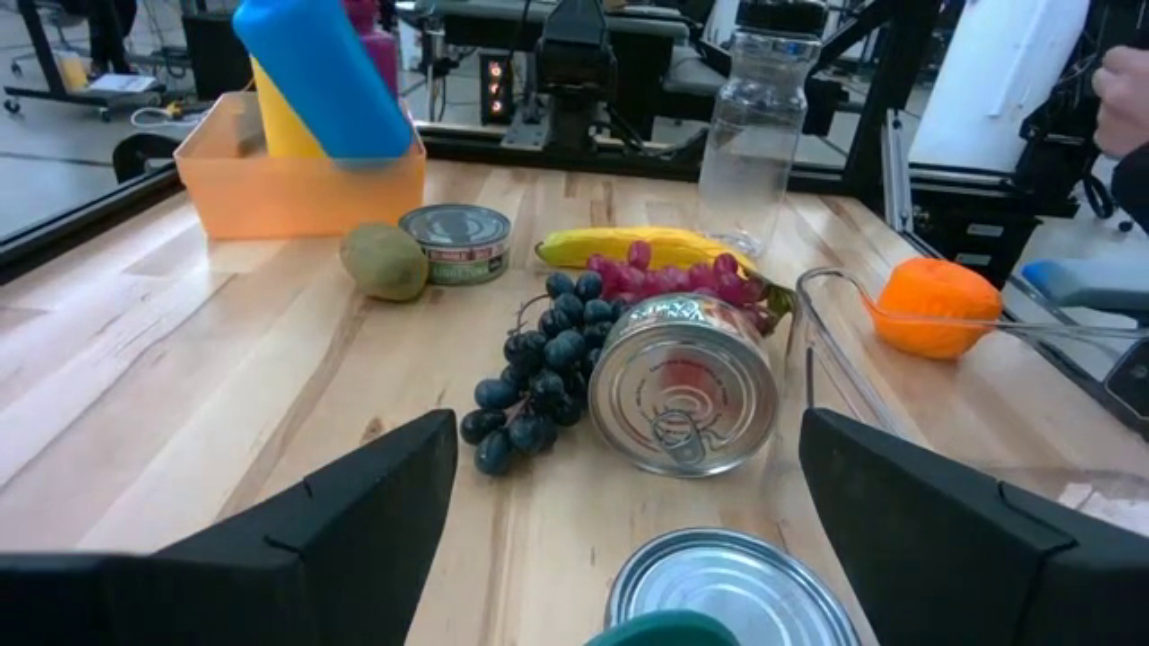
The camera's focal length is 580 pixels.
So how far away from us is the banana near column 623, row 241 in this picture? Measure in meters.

Looking through the camera, the banana near column 623, row 241 is about 0.460 m away.

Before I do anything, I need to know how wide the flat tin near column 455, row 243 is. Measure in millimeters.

For the flat tin near column 455, row 243, the width is 64 mm.

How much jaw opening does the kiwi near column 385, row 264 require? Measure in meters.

From the image, the width of the kiwi near column 385, row 264 is estimated at 0.057 m.

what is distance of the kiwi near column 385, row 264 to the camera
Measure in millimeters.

In camera coordinates, the kiwi near column 385, row 264 has a depth of 382 mm.

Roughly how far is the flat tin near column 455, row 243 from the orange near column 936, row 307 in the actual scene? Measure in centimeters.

The estimated distance from the orange near column 936, row 307 to the flat tin near column 455, row 243 is 33.1 cm.

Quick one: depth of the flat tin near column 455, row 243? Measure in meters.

From the lens, the flat tin near column 455, row 243 is about 0.415 m away.

